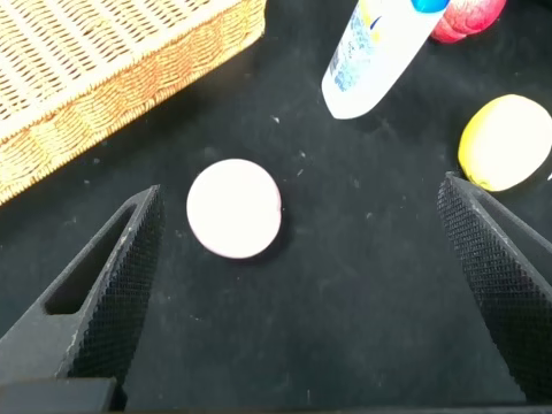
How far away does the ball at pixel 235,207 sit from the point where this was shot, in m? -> 0.250
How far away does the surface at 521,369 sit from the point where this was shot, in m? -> 0.084
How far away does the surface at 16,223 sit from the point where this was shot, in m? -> 0.260
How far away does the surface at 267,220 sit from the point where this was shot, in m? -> 0.252
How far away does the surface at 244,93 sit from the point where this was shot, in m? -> 0.315
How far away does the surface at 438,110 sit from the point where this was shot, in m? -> 0.341
